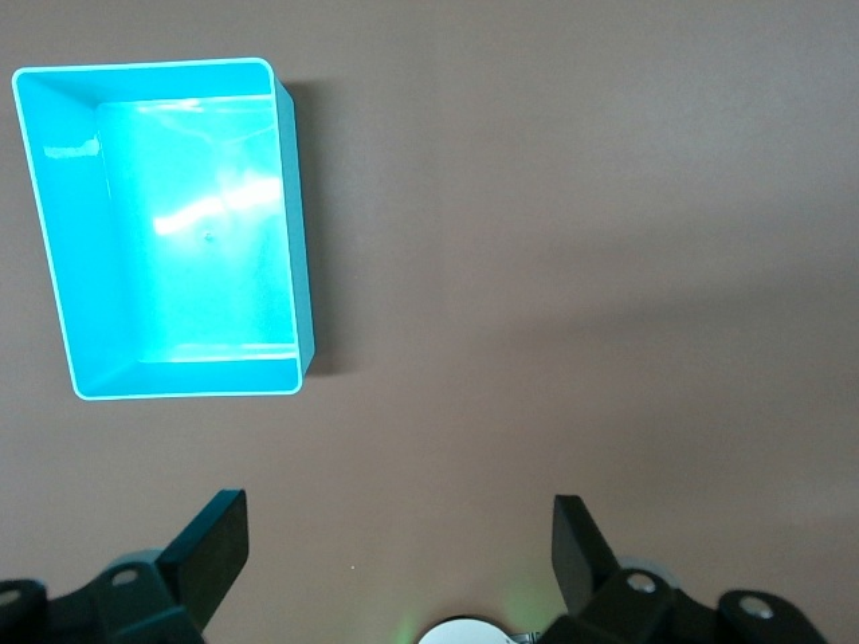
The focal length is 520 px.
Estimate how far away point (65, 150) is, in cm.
53.1
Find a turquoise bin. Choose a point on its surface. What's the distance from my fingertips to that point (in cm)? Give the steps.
Where the fingertips would meet: at (401, 524), depth: about 16.4 cm
Turquoise bin: at (165, 161), depth: about 58.4 cm
Ahead = object depth - fingertip depth = 58.4 - 16.4 = 42.0 cm
Right of the fingertips: about -29.3 cm
Down from the fingertips: about -25.0 cm
Straight-line distance = sqrt(ahead^2 + right^2 + down^2) = sqrt(42.0^2 + (-29.3)^2 + (-25.0)^2) = 57.0 cm
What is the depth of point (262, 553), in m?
0.689
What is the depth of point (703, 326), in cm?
61.7
